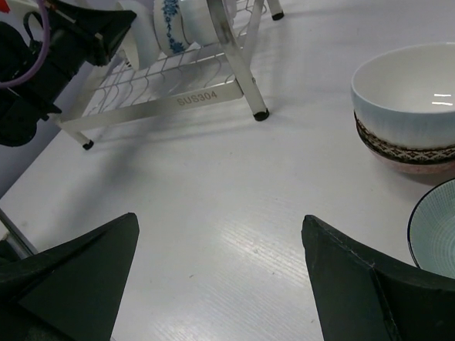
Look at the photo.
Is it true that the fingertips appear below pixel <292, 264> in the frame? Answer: no
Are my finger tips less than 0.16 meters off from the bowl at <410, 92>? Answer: no
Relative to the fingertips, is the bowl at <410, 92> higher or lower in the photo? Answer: higher
